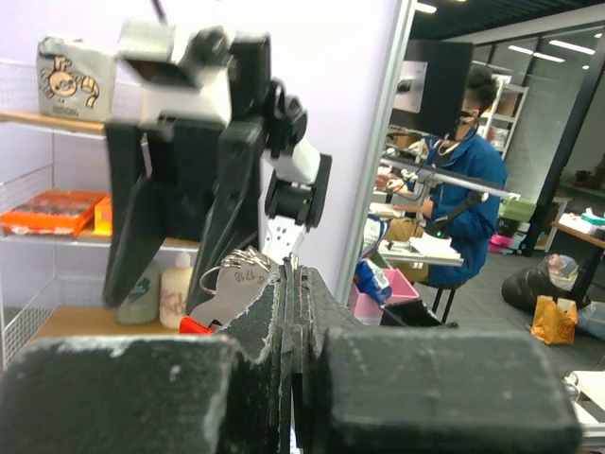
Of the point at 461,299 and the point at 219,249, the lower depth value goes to the point at 219,249.
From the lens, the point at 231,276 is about 0.8 feet away.
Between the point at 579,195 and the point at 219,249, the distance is 17.3 feet.
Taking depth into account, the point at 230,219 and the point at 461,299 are 10.9 feet apart.
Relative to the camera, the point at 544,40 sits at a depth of 14.9 feet.
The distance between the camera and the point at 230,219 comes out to 0.8 feet.
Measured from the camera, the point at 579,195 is 14.2 feet away.
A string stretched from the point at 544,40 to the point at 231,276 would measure 19.0 feet.
